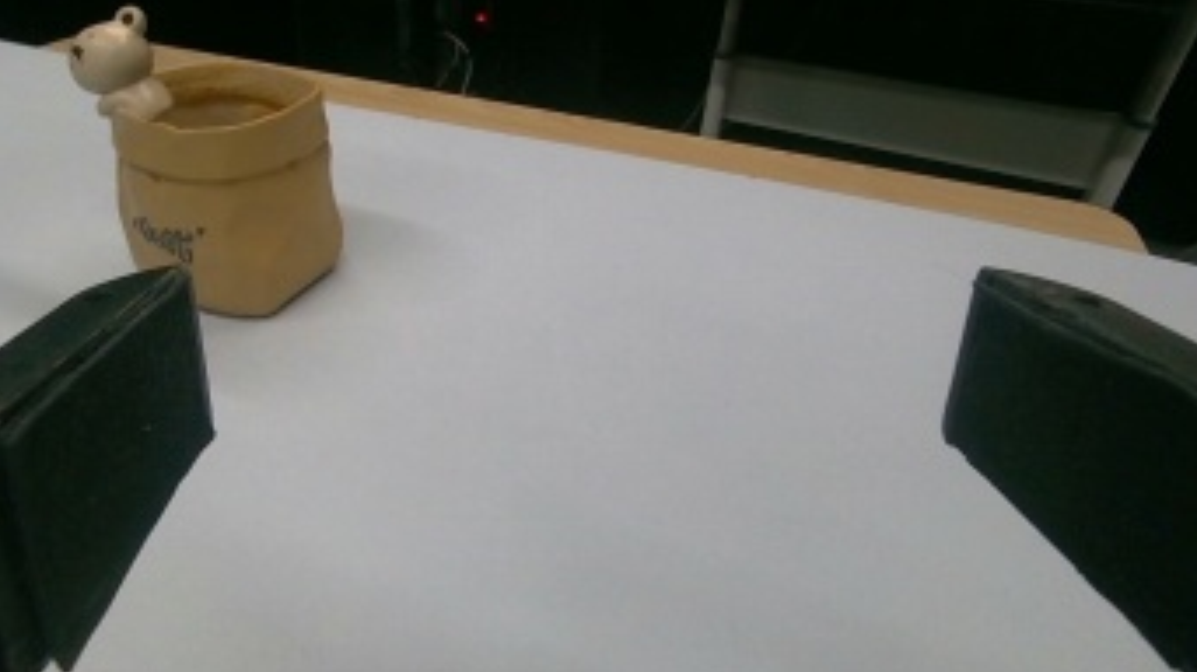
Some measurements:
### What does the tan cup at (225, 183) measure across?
75 mm

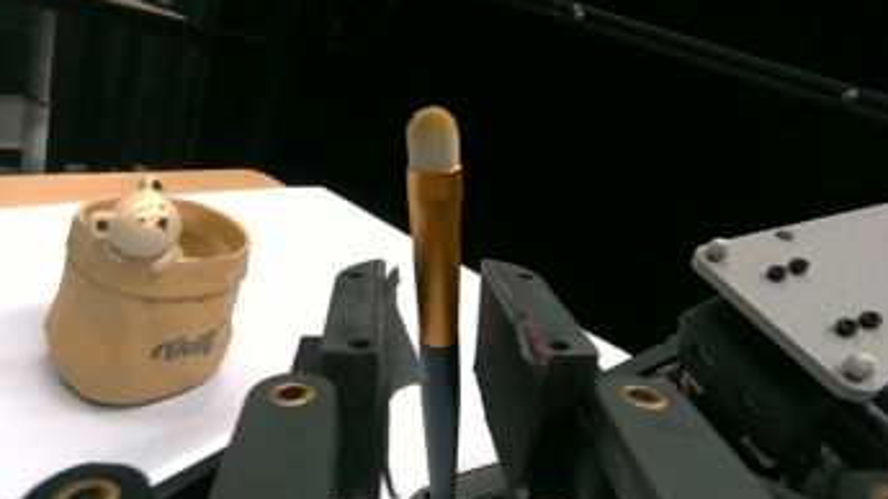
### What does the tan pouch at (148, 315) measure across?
76 mm

